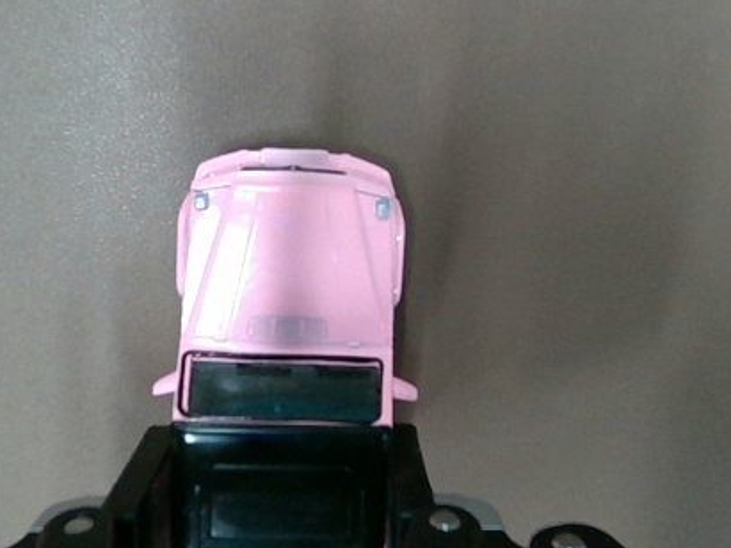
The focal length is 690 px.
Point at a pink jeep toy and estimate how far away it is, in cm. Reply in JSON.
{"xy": [290, 235], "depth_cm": 14.3}
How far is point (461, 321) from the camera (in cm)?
17.8
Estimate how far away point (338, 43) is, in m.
0.17
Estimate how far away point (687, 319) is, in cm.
18.1
